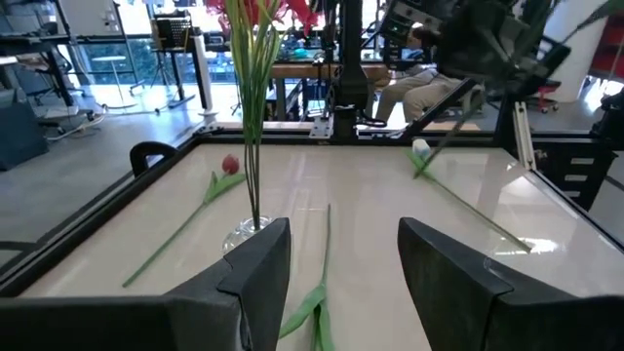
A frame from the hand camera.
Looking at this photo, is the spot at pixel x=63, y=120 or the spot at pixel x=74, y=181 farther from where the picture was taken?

My answer is the spot at pixel x=63, y=120.

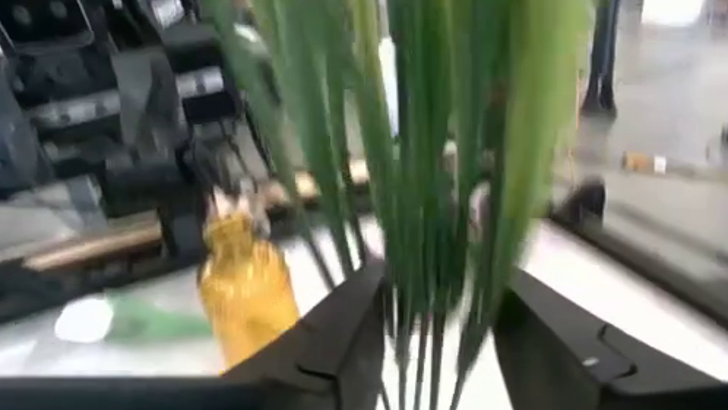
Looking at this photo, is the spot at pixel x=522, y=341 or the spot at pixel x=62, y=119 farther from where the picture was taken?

My answer is the spot at pixel x=62, y=119.

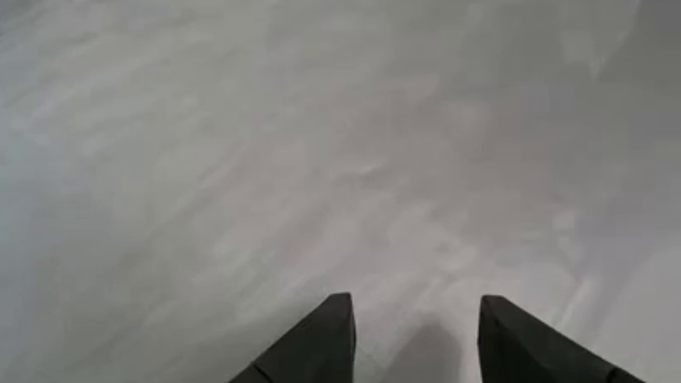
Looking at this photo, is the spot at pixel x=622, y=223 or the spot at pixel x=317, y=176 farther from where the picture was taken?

My answer is the spot at pixel x=622, y=223.

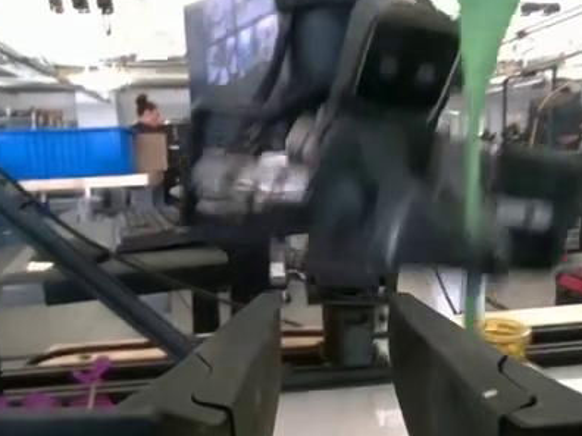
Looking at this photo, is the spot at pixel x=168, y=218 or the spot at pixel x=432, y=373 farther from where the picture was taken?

My answer is the spot at pixel x=168, y=218.

